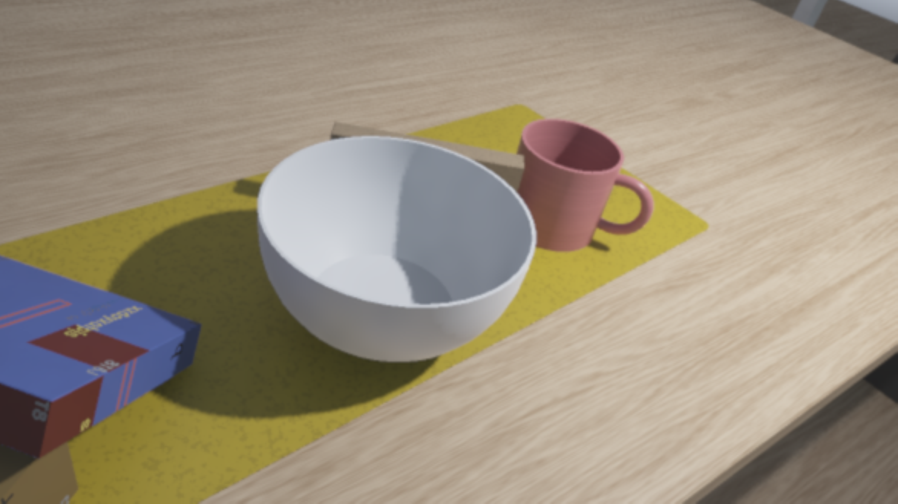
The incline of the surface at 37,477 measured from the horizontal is 90 deg.
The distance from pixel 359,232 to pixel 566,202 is 7 in.
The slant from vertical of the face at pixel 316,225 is 33 deg.
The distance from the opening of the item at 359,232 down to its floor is 3 in.
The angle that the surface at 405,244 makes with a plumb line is 45 deg.
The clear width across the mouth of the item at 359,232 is 7 in.
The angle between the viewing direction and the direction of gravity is 52 deg.
